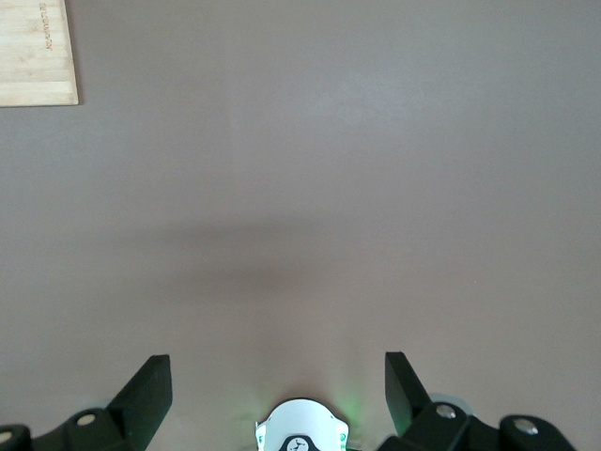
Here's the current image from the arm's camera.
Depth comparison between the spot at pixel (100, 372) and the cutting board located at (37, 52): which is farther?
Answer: the spot at pixel (100, 372)
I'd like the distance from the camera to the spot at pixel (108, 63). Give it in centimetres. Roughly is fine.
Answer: ~61 cm
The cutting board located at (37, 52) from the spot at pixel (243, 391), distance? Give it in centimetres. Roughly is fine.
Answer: ~71 cm
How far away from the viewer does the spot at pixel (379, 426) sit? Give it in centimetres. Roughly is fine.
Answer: ~73 cm
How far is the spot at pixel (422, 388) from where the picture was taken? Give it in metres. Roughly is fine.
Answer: ~0.12 m
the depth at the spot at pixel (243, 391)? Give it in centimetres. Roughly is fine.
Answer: ~72 cm
